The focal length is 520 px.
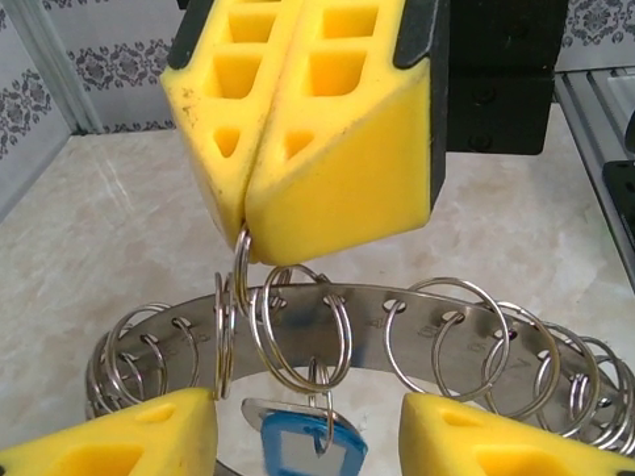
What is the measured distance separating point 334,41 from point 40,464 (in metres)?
0.079

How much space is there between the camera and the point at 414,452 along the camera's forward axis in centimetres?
8.5

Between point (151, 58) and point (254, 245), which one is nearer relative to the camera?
point (254, 245)

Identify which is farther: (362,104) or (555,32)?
(555,32)

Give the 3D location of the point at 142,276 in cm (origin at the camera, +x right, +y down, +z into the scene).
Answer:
(-18.3, 4.0, 53.8)

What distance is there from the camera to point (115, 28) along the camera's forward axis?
0.747 m

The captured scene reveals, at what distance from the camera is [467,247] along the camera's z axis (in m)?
0.497

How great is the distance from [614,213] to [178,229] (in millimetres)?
452

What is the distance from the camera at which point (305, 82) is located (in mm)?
90

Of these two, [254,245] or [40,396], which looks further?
[40,396]

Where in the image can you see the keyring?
(372, 300)

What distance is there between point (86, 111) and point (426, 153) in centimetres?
87.3

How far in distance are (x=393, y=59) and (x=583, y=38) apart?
2.302 feet

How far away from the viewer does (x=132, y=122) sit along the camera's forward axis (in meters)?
0.861

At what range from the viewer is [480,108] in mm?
141

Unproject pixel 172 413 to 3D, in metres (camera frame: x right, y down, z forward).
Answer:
(-0.023, 0.028, 0.081)

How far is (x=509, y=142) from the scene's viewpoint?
0.145m

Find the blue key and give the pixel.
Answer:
(310,450)

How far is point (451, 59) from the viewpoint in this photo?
5.43 inches
